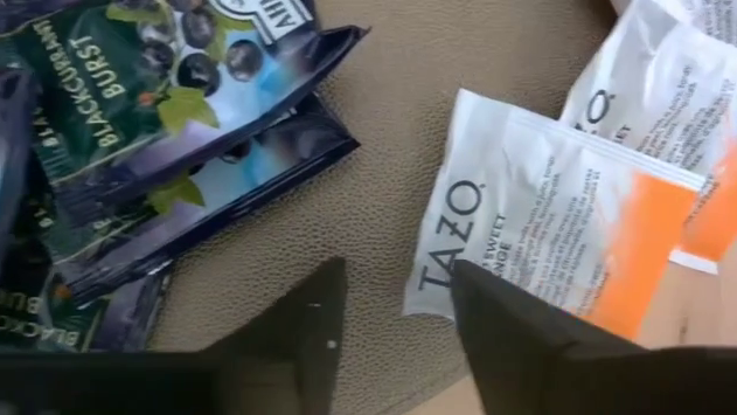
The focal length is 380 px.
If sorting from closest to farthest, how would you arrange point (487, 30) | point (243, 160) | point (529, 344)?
point (529, 344) → point (243, 160) → point (487, 30)

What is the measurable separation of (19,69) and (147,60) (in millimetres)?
25

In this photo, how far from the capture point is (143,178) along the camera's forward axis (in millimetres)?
80

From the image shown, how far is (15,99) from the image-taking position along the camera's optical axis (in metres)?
0.075

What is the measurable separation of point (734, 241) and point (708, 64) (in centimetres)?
6.2

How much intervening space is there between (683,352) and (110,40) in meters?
0.109

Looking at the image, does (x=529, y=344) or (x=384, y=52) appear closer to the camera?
(x=529, y=344)

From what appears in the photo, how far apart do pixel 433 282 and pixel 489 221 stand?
22mm

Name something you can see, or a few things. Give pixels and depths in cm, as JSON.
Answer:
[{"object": "orange-and-white paper sachet", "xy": [546, 226], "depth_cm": 10.0}]

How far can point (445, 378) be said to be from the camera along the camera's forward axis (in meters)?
0.111

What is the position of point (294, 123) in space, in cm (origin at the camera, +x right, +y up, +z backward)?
(-1.8, 2.1, -9.5)

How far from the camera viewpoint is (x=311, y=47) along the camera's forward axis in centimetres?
8.6

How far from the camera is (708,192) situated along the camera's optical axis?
0.113 meters

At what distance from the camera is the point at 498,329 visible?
0.078m

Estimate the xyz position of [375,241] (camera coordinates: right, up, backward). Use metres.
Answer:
(0.002, -0.010, -0.107)

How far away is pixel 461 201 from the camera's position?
0.328ft

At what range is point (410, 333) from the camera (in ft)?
0.358

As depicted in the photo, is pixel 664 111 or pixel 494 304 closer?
pixel 494 304
